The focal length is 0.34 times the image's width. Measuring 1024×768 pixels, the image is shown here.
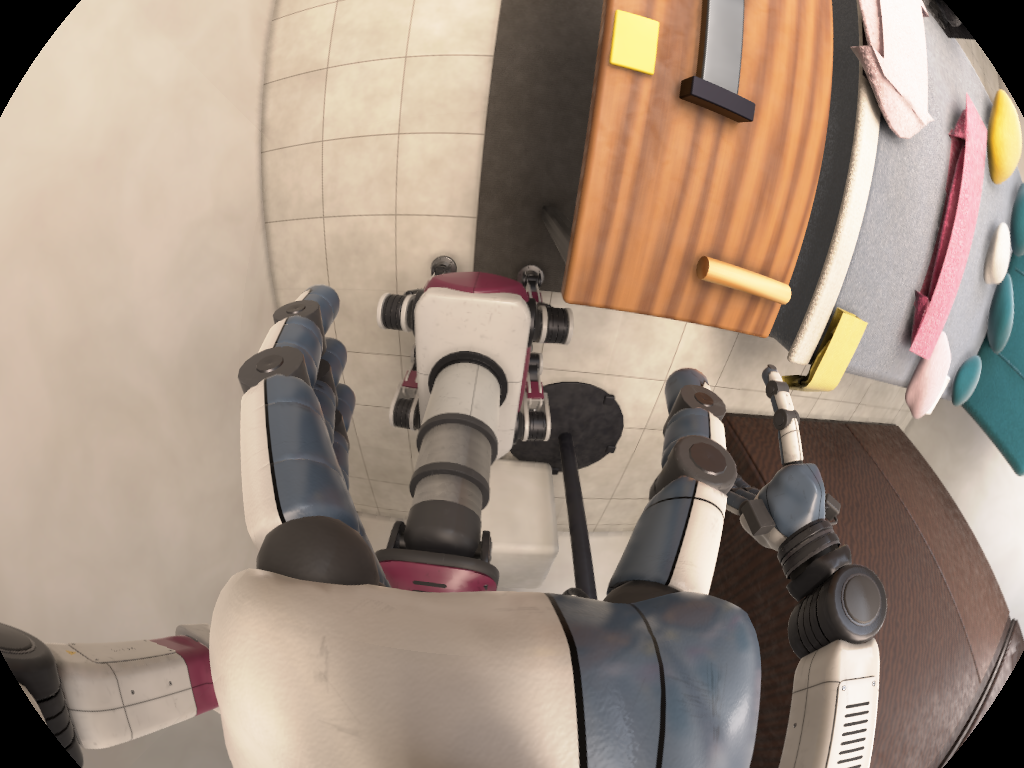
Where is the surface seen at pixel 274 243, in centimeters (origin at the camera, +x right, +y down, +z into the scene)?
(-98.3, -58.2, 112.6)

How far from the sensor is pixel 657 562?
62 millimetres

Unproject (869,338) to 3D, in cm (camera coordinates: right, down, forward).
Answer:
(124.7, -15.9, 74.6)

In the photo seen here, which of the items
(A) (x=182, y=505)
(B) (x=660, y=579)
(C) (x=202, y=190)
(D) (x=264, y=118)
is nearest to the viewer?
(B) (x=660, y=579)

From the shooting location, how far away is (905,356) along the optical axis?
77.3cm

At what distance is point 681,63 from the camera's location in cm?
27.7

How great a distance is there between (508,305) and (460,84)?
83.9 cm

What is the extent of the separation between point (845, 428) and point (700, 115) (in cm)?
247.4

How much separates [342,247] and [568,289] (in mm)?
1076

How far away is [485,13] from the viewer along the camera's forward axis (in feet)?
2.203

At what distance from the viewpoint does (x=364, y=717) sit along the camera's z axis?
0.018 m

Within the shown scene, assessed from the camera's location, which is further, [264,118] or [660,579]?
[264,118]

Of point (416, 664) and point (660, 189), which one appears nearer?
point (416, 664)

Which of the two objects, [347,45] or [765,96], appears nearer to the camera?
[765,96]

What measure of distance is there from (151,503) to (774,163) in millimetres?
1644

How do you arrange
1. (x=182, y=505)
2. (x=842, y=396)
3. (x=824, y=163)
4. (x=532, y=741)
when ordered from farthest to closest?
1. (x=842, y=396)
2. (x=182, y=505)
3. (x=824, y=163)
4. (x=532, y=741)

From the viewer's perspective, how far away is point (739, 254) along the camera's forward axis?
0.431m

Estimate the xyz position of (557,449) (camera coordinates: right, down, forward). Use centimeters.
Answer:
(22.7, 32.6, 170.3)

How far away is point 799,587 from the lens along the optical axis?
190mm

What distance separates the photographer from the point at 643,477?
1.913 meters

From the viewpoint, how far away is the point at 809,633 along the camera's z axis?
0.148 meters

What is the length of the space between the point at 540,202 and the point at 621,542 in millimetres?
2169

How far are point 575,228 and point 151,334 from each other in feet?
3.733
